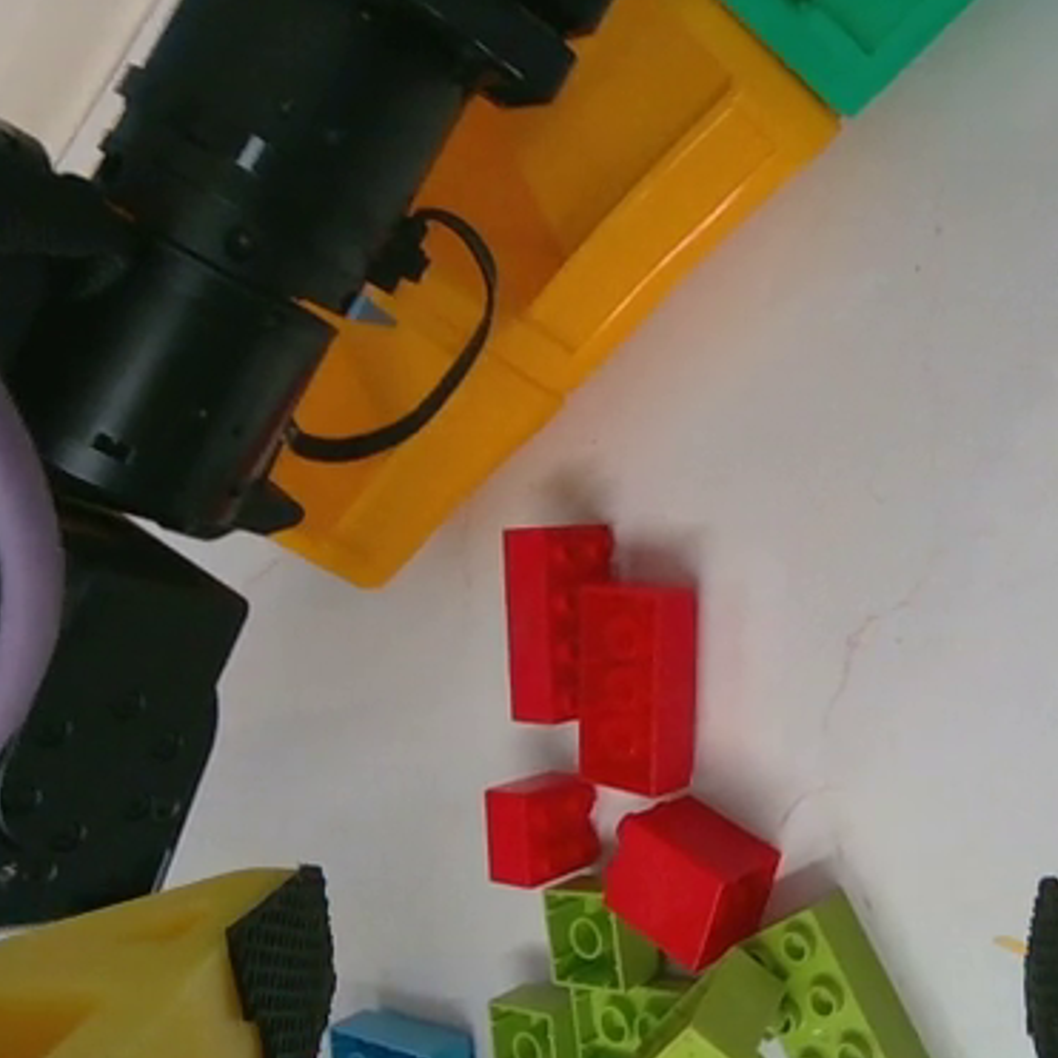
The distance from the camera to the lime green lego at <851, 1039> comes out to 30.5 cm.
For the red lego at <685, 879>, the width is 4.9 cm.
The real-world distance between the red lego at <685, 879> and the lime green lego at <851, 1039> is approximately 6.2 cm.
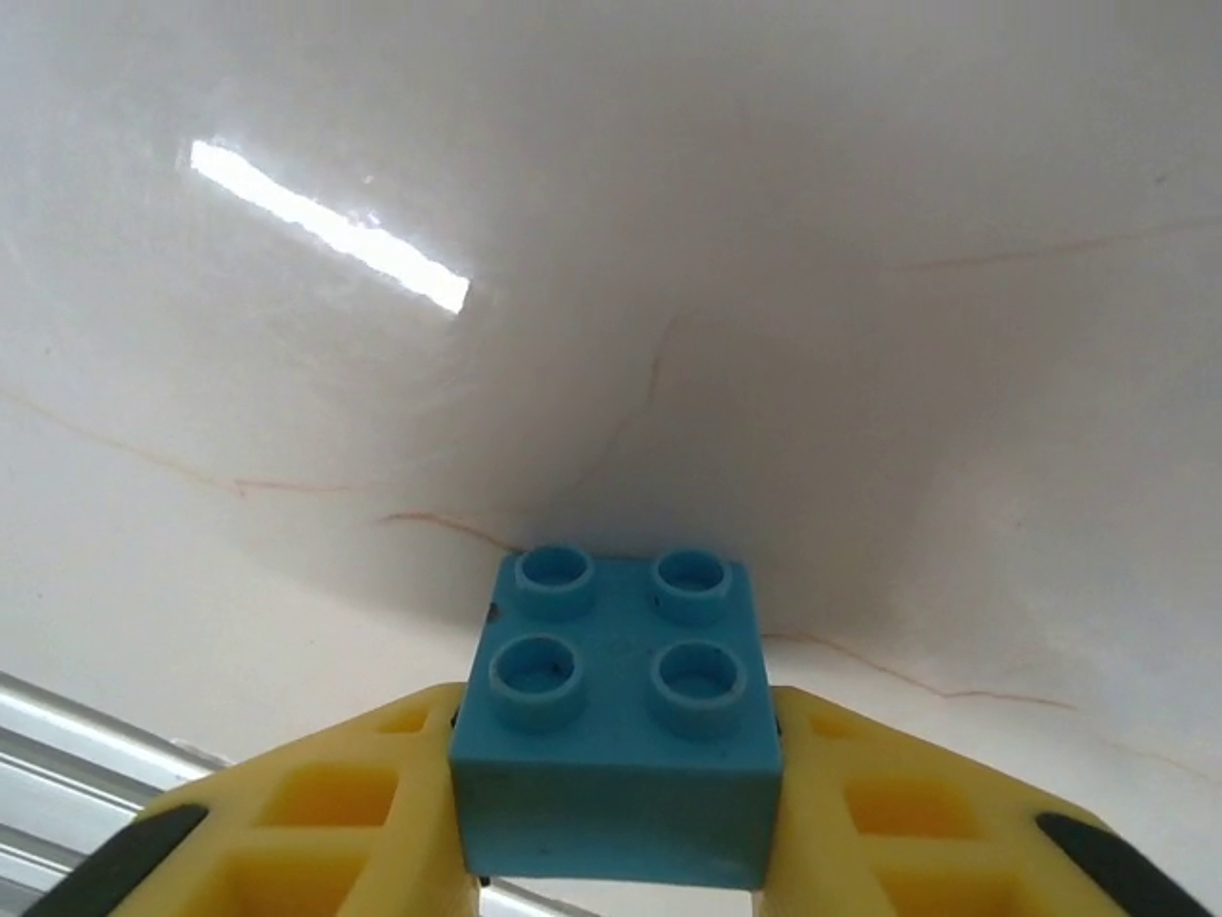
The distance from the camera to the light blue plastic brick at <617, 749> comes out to 7.2 cm.
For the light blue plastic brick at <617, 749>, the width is 3.1 cm.
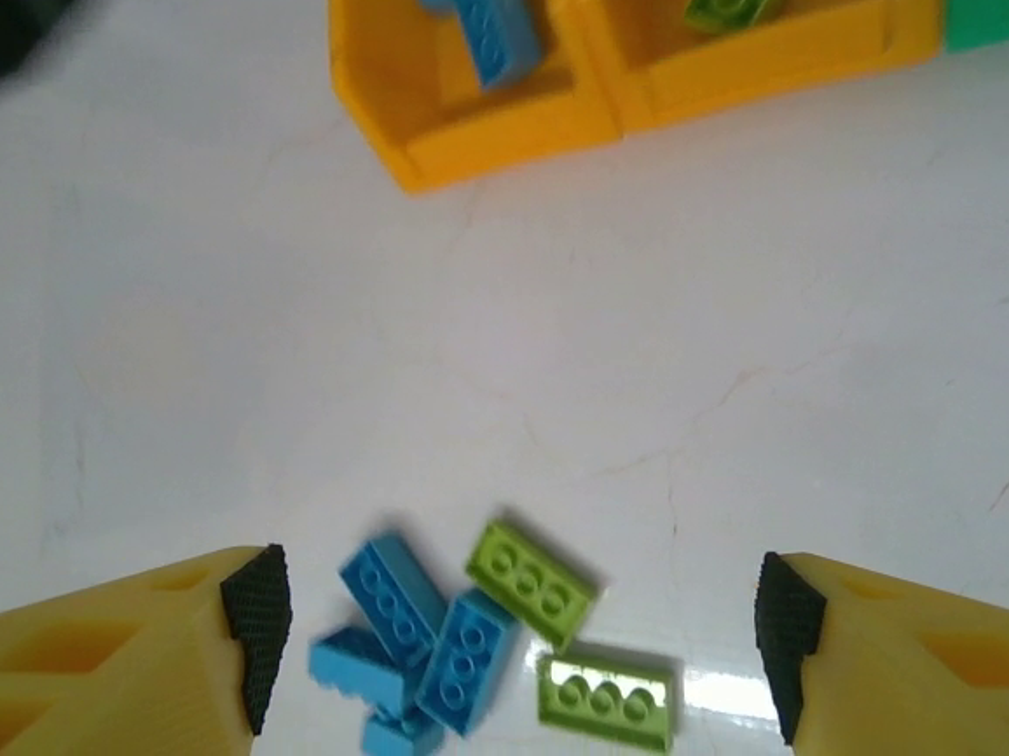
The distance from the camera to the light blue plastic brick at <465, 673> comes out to 33.7 cm.
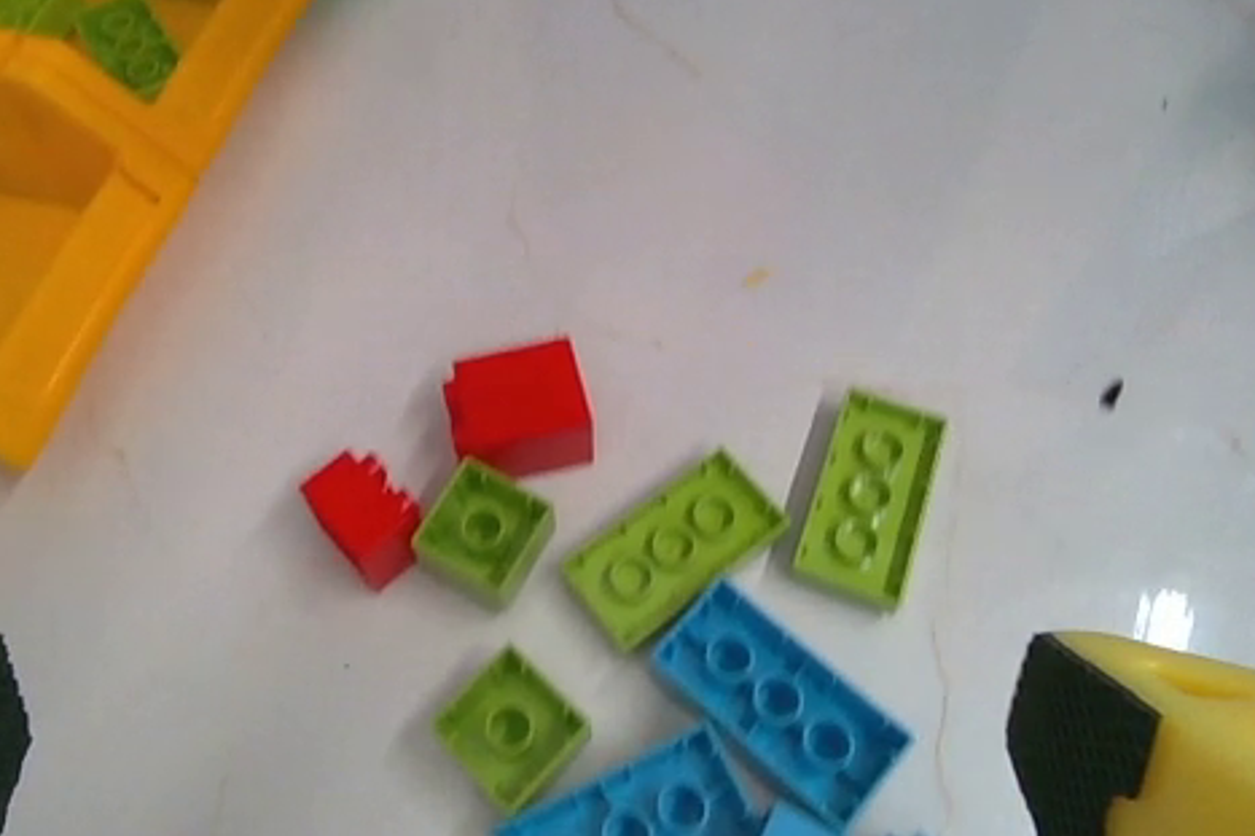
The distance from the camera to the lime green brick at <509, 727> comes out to 28.6 cm.
